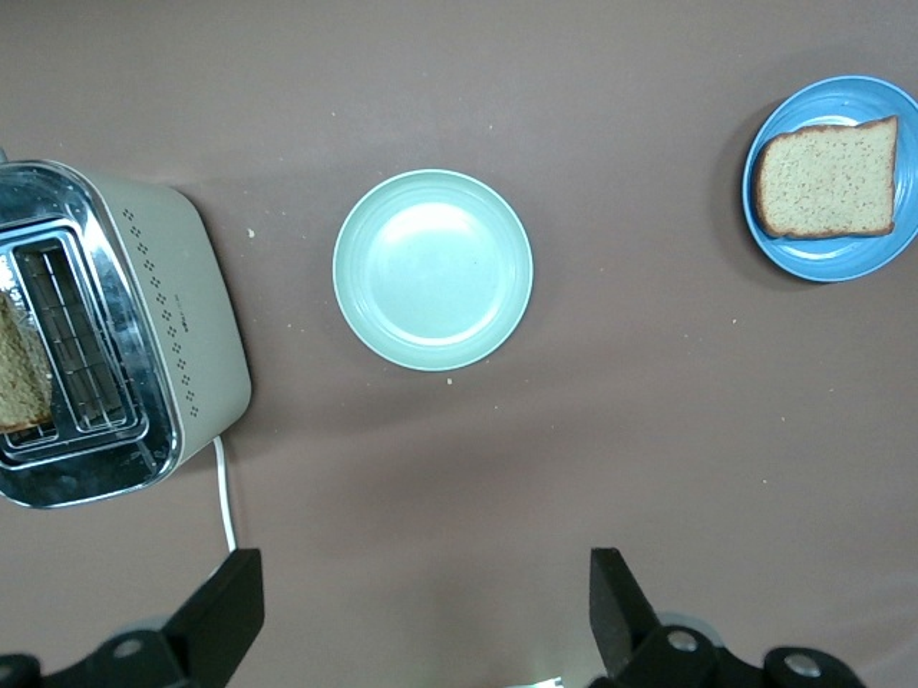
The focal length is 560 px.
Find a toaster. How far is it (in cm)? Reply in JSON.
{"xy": [109, 271], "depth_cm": 38.9}
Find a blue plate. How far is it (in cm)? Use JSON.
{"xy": [852, 101], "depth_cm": 55.9}
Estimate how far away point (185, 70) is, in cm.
53.3
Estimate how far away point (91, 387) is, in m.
0.411
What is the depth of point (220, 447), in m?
0.599
